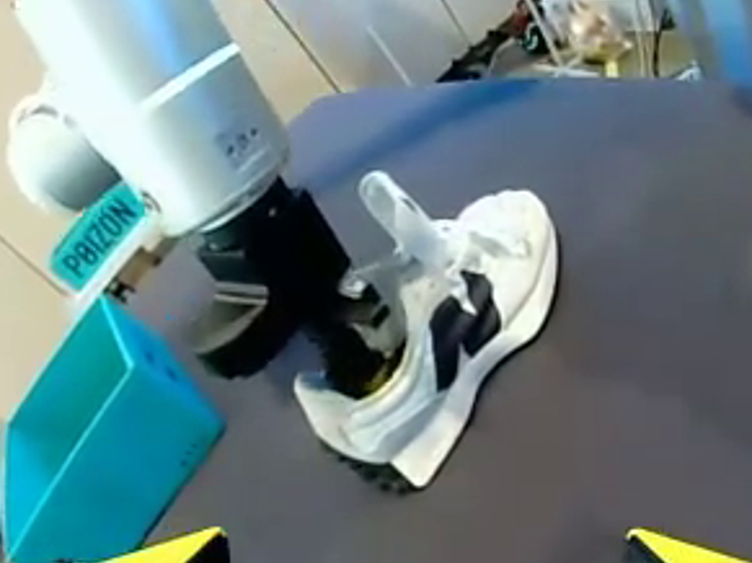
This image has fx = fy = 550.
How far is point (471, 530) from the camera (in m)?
0.38
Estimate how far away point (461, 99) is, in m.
0.81
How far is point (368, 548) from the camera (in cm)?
41.1
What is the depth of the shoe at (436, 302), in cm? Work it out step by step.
Actual size ≈ 23.9 cm
Edges: (379, 481), (468, 206)
Apparent size = sqrt((468 - 379)^2 + (481 - 206)^2) = 289 px
Distance = focal length * actual size / apparent size = 550 * 23.9 / 289 = 45.5 cm
